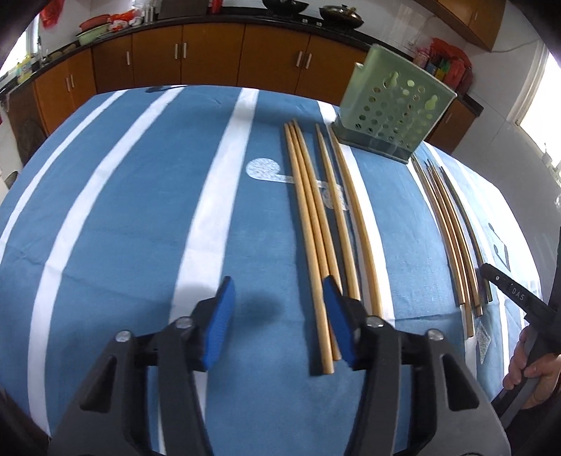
i need the depth for the spot at pixel (316, 372)
a. 22.8 cm
b. 46.0 cm
c. 93.1 cm
d. 11.2 cm
=> d
How distant is the spot at pixel (105, 166) from the spot at pixel (243, 324)?
a. 41.7 cm
b. 10.6 cm
c. 21.1 cm
d. 82.7 cm
=> c
What's the distance to the spot at pixel (174, 65) from the camera position?
a. 59.9 cm
b. 95.4 cm
c. 37.6 cm
=> b
How far does the spot at pixel (295, 335) lie from the point of view of this shot?
a. 4.8 cm
b. 20.0 cm
c. 12.5 cm
d. 7.8 cm
=> c
Need depth of the spot at pixel (367, 334) from the camera.
a. 7.2 cm
b. 1.6 cm
c. 3.4 cm
d. 0.7 cm
=> a
